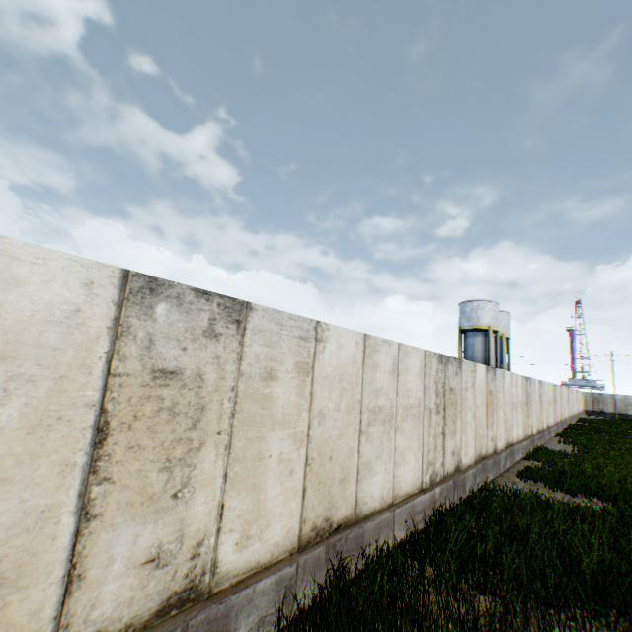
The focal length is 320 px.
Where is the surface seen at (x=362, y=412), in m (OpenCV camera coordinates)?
(0.77, 1.58, 5.17)

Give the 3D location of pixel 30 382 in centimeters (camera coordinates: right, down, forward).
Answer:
(-199, 47, 221)

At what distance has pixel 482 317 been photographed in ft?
115

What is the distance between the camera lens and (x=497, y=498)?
26.3 ft

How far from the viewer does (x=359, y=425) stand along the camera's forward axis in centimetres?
509

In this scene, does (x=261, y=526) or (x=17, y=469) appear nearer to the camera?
(x=17, y=469)

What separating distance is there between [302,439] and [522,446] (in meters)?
14.5

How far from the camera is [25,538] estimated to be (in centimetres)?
214

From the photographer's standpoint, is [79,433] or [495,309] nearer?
[79,433]

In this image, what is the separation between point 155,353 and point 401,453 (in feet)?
16.4

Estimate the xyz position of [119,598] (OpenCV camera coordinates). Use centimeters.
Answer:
(-157, 226, 253)

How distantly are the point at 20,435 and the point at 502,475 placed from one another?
1375cm

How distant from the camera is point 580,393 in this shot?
46.9 meters

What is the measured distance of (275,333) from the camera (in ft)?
12.7

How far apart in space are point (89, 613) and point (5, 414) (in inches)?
64.9

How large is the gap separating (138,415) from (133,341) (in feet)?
2.08

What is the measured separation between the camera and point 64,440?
233cm

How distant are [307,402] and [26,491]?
279 centimetres

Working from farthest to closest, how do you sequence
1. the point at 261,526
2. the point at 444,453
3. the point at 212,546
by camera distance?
1. the point at 444,453
2. the point at 261,526
3. the point at 212,546

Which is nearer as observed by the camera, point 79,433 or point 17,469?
point 17,469

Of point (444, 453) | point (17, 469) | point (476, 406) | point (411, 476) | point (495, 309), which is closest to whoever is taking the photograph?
point (17, 469)

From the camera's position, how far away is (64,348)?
2.36 meters

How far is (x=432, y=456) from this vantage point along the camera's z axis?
7.06 meters
